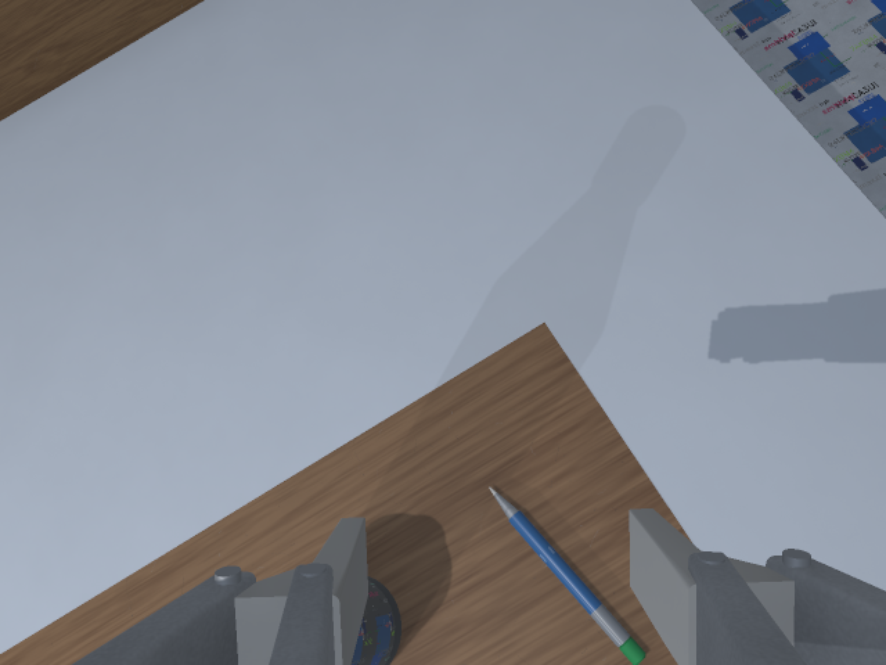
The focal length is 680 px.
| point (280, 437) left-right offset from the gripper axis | Left 132 mm |
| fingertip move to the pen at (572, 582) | Right 64 mm, down 121 mm, forward 245 mm |
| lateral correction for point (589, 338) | Right |
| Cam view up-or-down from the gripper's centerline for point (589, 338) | Up |
